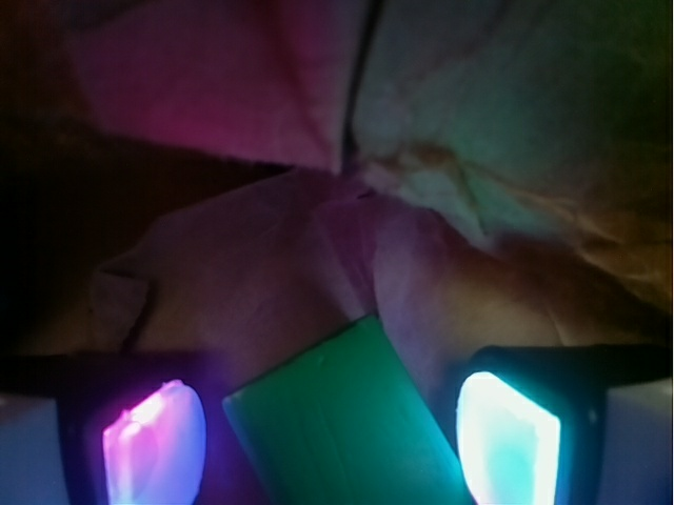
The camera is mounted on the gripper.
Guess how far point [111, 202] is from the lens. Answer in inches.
Roughly 2.7 in from the viewpoint.
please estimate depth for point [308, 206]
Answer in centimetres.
7.5 cm.
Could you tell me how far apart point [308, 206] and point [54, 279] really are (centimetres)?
My estimate is 5.2 cm.
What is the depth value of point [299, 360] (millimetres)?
The camera is 67 mm from point [299, 360].
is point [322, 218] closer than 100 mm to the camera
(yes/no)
yes
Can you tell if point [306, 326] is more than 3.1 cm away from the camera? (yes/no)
yes
